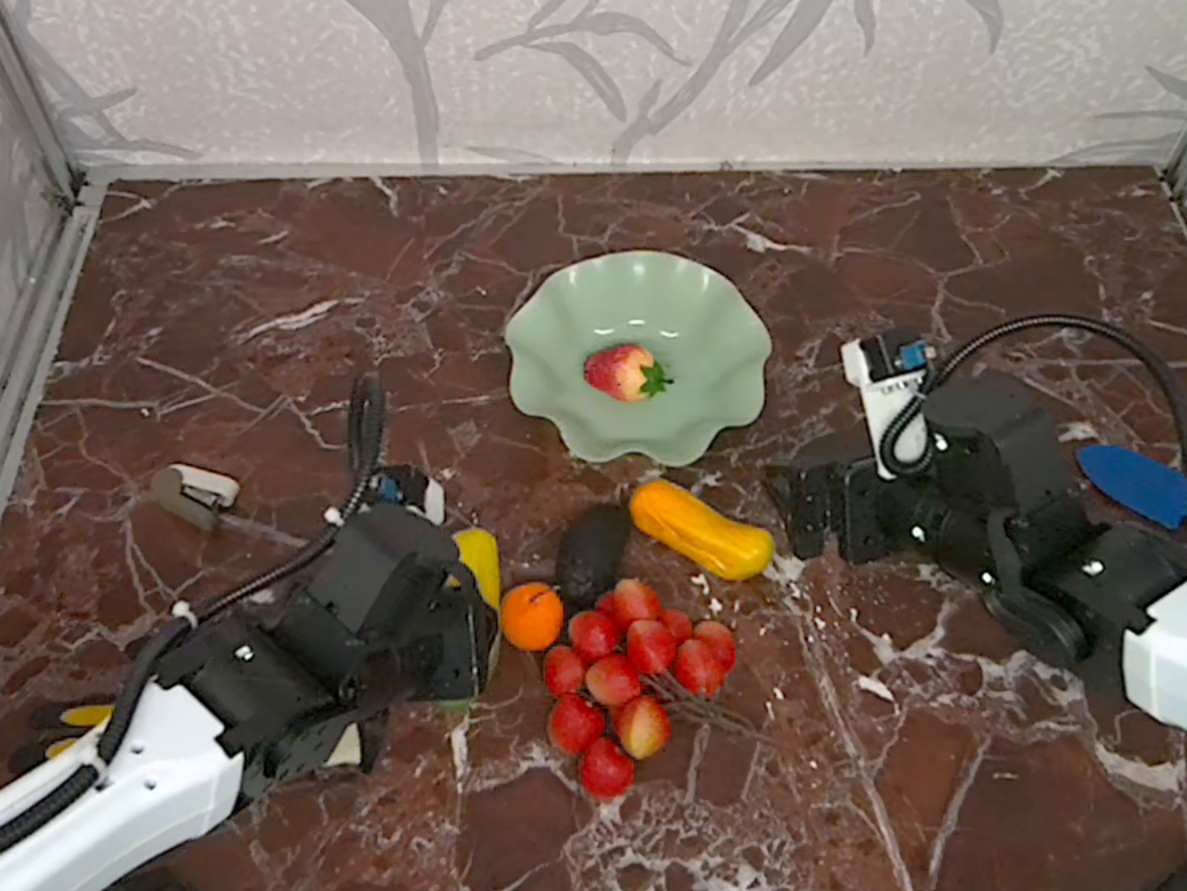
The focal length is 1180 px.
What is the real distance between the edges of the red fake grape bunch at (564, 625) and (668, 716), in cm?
9.7
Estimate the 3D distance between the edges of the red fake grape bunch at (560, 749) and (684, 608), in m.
0.13
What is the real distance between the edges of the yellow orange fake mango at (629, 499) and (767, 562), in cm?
11.9
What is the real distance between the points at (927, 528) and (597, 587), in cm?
28.9
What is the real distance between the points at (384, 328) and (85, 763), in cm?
62.2
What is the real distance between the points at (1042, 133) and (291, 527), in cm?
86.7
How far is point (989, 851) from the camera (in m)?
0.82
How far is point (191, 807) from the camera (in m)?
0.54
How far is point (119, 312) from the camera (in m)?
1.13
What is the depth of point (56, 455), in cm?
102.8
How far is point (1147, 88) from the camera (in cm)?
121.0
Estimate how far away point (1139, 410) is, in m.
1.06
